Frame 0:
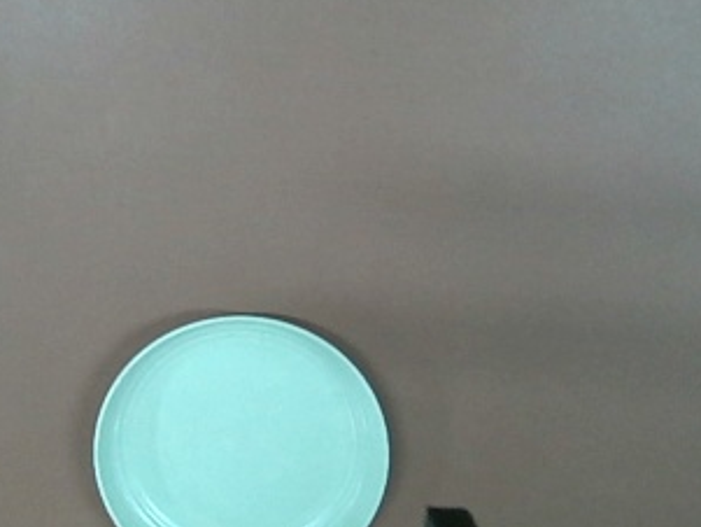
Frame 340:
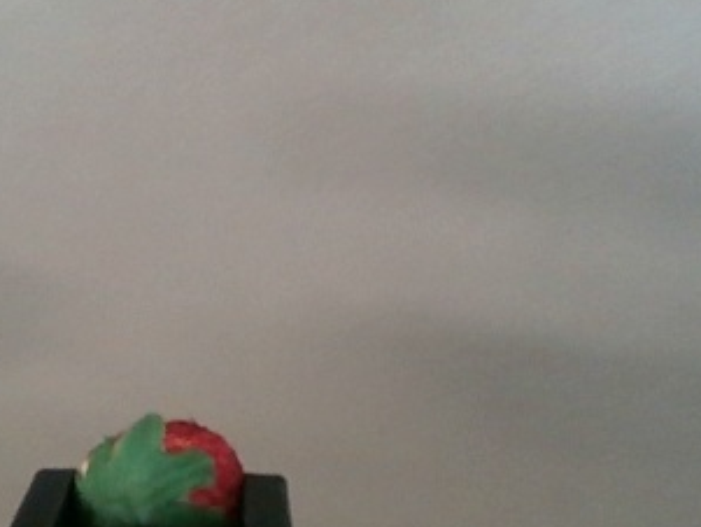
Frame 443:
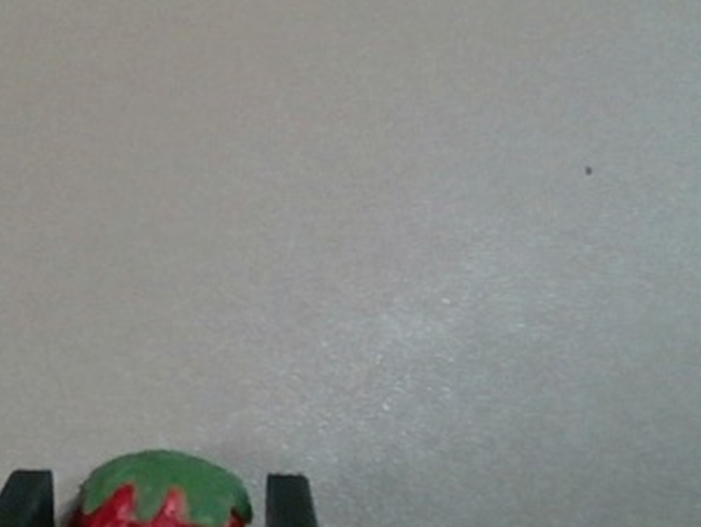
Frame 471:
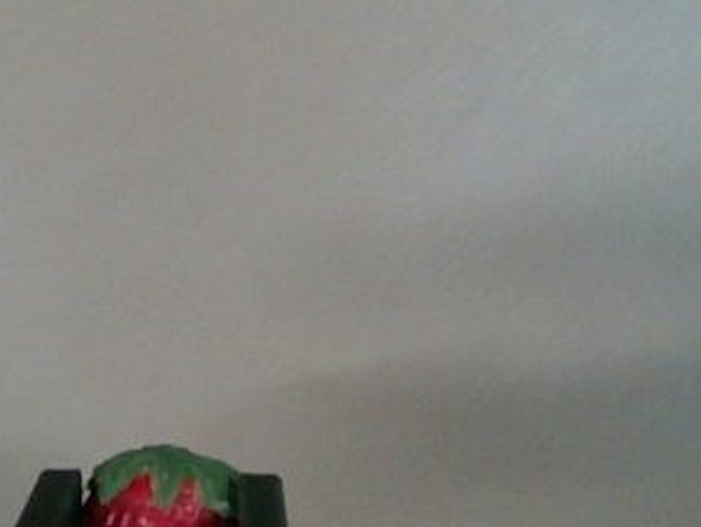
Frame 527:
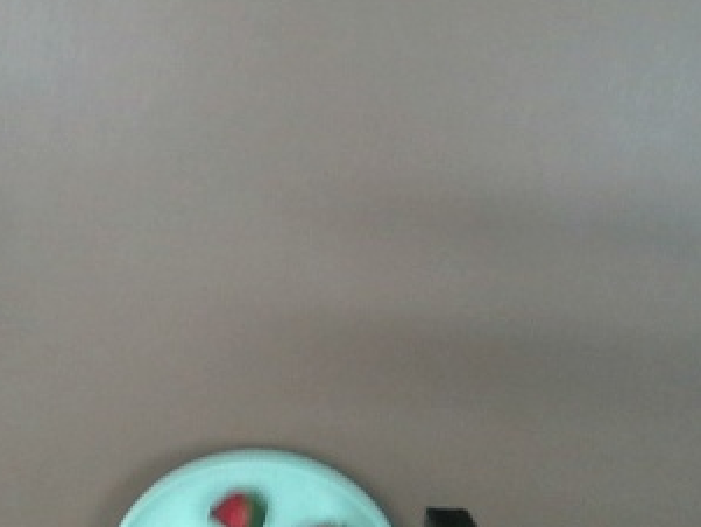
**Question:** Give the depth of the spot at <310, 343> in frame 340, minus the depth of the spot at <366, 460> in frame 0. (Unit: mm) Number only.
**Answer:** -323

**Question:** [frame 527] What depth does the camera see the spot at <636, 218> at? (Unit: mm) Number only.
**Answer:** 606

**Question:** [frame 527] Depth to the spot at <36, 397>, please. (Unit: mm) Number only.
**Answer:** 577

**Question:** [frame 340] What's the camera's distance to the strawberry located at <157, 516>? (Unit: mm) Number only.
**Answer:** 146

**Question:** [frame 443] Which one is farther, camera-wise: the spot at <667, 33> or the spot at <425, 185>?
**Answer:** spot at <667, 33>

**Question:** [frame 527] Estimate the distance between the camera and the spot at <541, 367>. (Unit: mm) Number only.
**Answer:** 614

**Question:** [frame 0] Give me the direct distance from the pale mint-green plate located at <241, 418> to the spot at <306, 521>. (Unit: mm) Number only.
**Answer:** 88

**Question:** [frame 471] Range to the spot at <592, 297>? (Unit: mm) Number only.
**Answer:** 299

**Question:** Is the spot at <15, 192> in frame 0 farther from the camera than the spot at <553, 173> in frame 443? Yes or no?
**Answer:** yes

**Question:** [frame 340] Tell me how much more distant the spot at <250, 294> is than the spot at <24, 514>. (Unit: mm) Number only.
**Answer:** 163

